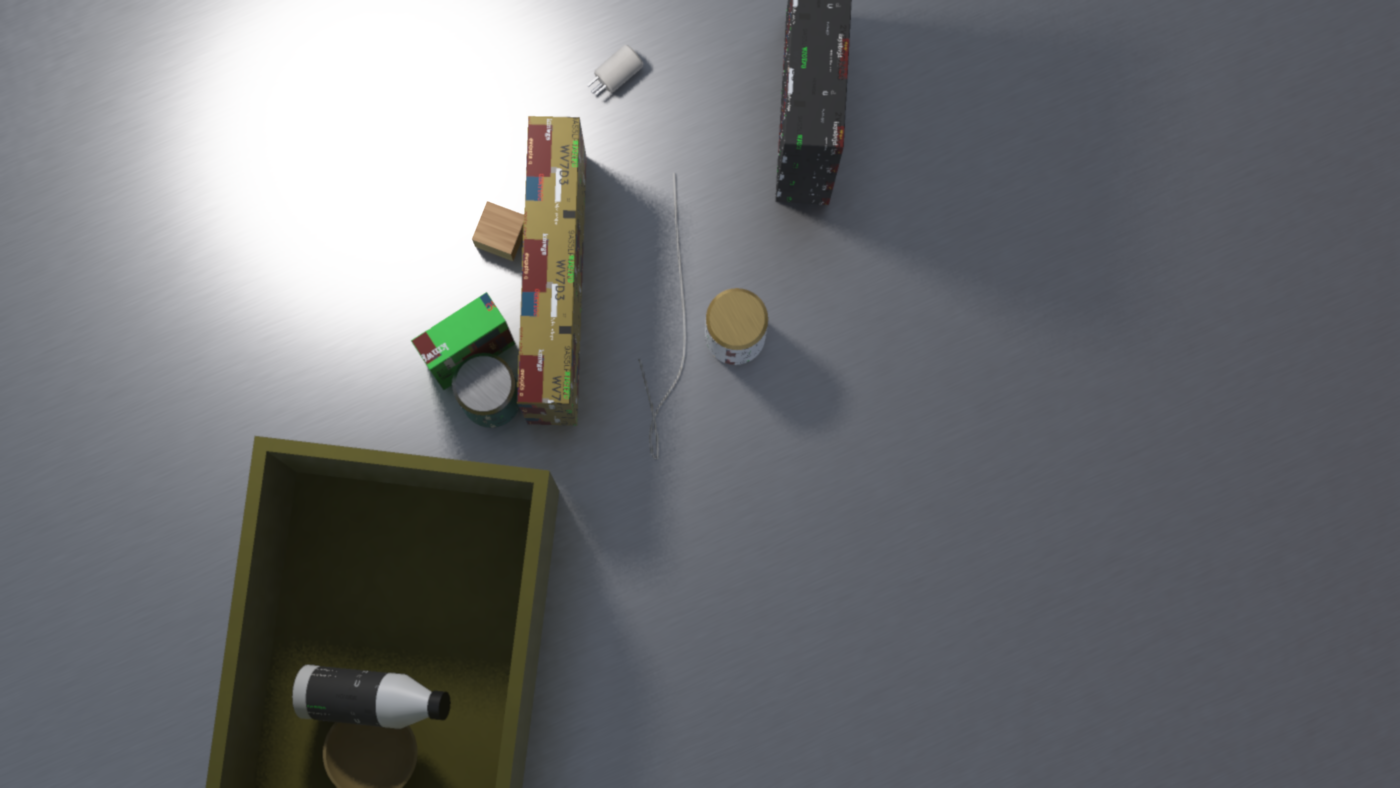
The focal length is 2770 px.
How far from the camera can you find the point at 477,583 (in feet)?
9.832

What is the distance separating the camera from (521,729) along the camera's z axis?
9.305ft

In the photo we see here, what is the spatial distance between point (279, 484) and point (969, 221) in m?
0.804

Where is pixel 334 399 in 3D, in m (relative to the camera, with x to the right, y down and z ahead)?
(-0.399, 0.006, 3.025)

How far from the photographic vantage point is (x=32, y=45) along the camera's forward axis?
10.083 feet

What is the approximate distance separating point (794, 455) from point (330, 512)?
1.665ft

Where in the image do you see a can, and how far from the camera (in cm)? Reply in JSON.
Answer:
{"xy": [736, 326], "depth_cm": 291.3}

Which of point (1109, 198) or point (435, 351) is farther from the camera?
point (1109, 198)

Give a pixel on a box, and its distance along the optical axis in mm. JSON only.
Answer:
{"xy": [552, 271], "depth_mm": 2848}

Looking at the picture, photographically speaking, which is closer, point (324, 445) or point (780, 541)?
point (324, 445)

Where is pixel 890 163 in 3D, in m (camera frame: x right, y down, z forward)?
(0.210, -0.254, 3.060)

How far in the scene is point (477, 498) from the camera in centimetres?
300.8

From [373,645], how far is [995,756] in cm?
68.0

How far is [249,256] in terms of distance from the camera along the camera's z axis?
3044mm

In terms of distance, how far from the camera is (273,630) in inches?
117.34

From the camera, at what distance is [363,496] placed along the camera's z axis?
9.870 feet

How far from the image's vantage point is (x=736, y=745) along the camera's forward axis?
2.979 meters

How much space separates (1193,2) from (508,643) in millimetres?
1037

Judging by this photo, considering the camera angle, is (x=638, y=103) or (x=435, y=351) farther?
(x=638, y=103)
